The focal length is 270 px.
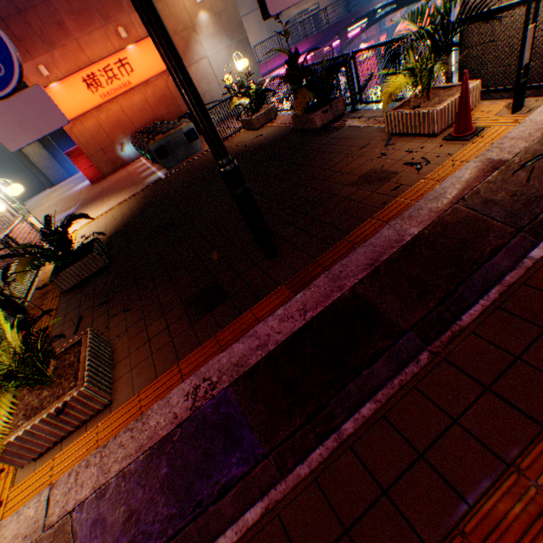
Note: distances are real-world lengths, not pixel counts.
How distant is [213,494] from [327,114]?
7.75 meters

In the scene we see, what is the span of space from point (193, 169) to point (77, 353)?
7795 millimetres

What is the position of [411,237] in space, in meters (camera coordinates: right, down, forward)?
(1.56, -0.37, 3.02)

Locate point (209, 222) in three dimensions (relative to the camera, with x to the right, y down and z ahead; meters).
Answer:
(-1.28, -1.01, 5.63)

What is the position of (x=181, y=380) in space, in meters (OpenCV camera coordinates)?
(-0.97, 1.17, 2.90)

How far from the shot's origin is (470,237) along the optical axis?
9.32 ft

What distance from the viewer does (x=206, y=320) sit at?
3.46 metres

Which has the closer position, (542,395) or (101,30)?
(542,395)

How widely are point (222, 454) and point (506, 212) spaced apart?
369 centimetres

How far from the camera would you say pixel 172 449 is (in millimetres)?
2375

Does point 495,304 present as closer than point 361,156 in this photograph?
Yes

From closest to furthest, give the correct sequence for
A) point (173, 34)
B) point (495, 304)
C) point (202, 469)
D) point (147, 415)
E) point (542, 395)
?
point (542, 395) → point (202, 469) → point (495, 304) → point (147, 415) → point (173, 34)

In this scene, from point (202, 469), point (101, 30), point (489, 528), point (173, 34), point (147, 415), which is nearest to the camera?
point (489, 528)

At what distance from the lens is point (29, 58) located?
13125mm

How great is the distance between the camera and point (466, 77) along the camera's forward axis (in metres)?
3.67

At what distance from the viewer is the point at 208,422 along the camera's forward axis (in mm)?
2432

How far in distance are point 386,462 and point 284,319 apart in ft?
4.74

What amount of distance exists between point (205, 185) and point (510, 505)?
7813 mm

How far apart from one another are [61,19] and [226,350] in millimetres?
19146

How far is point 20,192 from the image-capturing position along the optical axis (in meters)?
8.34

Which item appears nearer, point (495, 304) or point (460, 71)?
point (495, 304)

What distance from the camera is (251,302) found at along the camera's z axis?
3369 millimetres

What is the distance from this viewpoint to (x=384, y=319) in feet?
8.43
